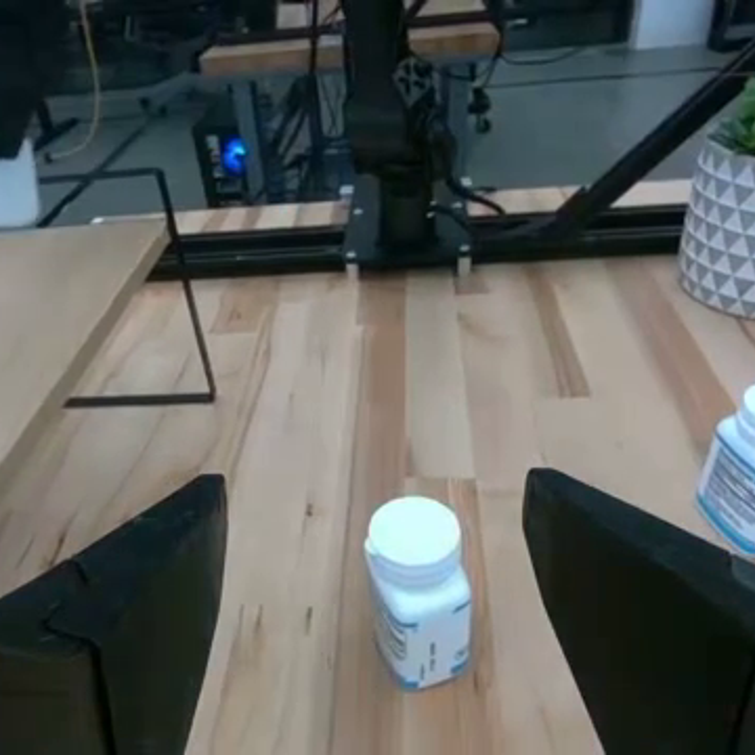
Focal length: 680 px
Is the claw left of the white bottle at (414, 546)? yes
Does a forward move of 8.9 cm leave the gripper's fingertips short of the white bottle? yes
